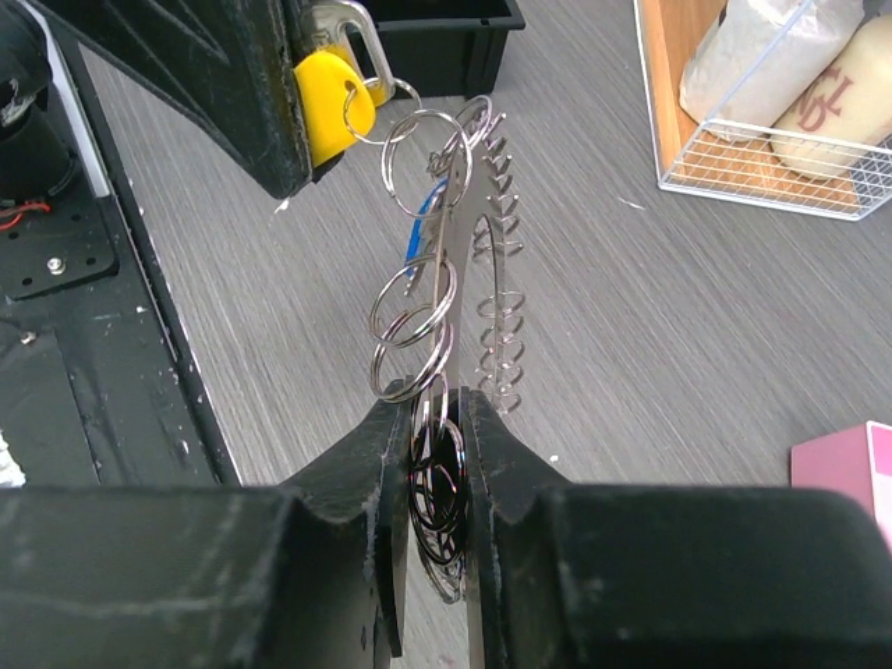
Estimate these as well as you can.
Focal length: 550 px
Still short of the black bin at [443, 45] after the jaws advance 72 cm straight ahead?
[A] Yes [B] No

[B] No

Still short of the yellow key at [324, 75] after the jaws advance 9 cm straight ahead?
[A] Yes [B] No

[B] No

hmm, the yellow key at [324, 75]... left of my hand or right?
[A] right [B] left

[B] left

